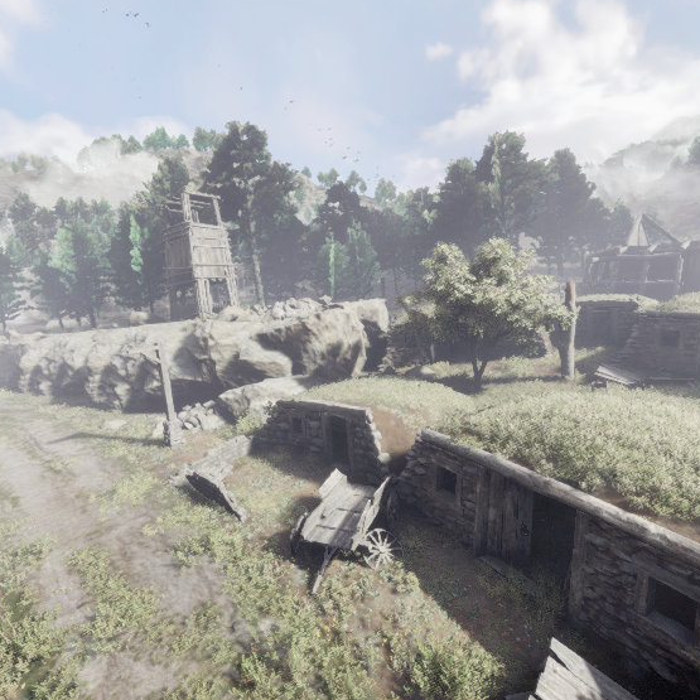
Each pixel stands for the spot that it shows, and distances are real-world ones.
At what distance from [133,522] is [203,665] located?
6.13 m

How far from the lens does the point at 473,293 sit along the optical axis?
18.2 metres

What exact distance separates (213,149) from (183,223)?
33.0ft

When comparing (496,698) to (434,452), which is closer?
(496,698)

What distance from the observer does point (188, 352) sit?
23767 mm

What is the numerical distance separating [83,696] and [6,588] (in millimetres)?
4776

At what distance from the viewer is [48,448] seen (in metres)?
19.0

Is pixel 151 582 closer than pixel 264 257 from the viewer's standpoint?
Yes

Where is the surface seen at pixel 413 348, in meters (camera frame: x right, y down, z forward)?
(4.00, -0.13, 25.58)

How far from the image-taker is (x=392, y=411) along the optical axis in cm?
1494

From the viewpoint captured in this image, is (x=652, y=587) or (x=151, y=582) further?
(x=151, y=582)

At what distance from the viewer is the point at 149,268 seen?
3825 centimetres

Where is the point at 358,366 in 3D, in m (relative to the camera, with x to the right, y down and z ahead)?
(0.57, 1.01, 26.19)

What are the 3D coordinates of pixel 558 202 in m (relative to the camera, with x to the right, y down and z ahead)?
(27.16, -19.35, 51.78)

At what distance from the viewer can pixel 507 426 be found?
450 inches

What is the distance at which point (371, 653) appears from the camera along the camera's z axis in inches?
329

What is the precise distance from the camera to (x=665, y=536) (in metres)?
7.33

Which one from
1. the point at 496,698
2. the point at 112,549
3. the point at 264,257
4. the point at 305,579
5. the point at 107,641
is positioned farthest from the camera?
the point at 264,257

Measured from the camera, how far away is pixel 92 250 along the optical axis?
41253 mm

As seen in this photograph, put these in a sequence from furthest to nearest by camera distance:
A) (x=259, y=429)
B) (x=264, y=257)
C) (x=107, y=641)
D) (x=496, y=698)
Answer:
(x=264, y=257) > (x=259, y=429) > (x=107, y=641) > (x=496, y=698)

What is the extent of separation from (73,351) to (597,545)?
33341 millimetres

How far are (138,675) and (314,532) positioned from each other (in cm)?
460

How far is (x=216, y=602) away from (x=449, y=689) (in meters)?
5.46
